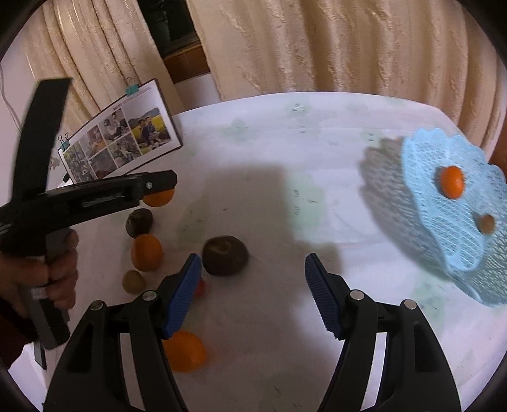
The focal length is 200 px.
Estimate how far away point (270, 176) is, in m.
0.23
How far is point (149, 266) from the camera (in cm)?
17.3
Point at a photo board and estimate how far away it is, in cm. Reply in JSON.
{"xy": [124, 139], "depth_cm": 29.8}
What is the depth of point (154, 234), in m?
0.22
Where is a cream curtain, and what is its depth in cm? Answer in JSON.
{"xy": [317, 47], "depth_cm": 39.5}
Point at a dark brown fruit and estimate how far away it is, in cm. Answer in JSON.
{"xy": [226, 256], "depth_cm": 15.8}
